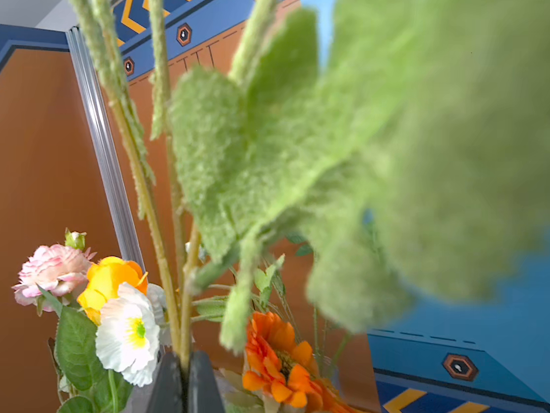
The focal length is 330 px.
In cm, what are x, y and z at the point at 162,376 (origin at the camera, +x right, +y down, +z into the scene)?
(-2.7, 3.8, 7.9)

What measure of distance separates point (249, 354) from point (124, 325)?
0.368 feet

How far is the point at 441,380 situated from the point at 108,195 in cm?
83.6

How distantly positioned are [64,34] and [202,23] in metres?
0.443

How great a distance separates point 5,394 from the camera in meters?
0.626

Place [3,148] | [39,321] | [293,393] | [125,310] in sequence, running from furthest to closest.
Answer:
[39,321], [3,148], [125,310], [293,393]

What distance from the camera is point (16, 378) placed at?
2.122ft

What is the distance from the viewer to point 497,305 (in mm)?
627

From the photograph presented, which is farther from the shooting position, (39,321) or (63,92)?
(63,92)

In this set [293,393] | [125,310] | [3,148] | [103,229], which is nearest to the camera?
[293,393]

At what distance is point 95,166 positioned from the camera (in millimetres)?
855

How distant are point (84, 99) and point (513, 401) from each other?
41.86 inches

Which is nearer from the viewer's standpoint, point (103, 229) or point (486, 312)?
point (486, 312)

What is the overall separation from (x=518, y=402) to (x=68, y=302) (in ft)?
2.268

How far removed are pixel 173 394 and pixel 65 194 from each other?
2.868ft

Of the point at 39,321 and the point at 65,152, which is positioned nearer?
the point at 39,321

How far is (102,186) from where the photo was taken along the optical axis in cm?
87.4

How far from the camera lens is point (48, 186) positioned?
2.387 feet

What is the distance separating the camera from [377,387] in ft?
2.458

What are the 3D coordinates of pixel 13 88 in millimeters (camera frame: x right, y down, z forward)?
(-626, -265, 654)

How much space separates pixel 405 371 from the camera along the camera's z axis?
2.353 ft

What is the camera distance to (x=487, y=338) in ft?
2.120

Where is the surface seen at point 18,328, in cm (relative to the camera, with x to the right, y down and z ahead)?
(-57.9, 26.8, 65.5)
